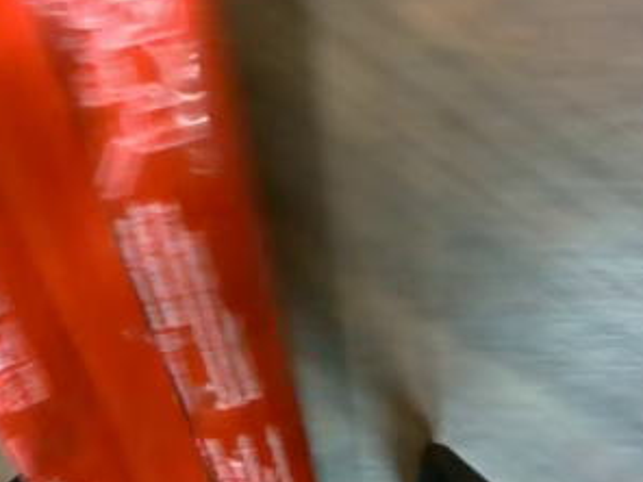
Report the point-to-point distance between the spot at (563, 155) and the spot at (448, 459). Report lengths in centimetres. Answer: 3.9
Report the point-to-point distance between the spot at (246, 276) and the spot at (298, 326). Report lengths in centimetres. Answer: 1.6
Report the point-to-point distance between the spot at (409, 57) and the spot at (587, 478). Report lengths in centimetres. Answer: 6.4
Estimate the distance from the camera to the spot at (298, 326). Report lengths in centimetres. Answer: 9.0
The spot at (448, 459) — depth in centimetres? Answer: 8.8
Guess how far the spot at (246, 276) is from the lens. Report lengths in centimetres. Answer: 7.7
